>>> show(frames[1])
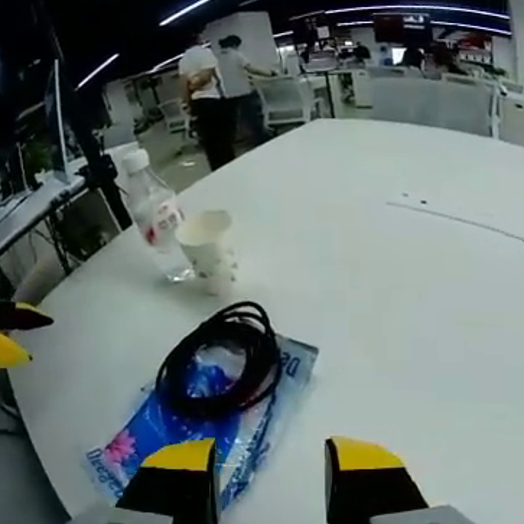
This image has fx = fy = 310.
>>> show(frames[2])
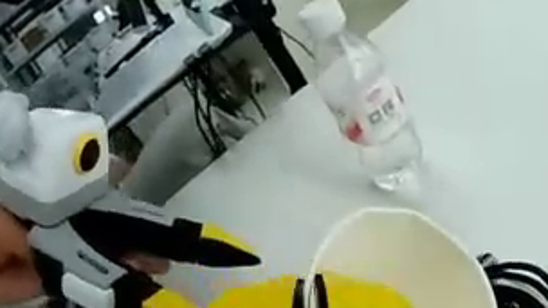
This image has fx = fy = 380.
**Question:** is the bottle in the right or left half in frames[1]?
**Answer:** left

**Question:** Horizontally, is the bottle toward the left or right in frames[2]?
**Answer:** right

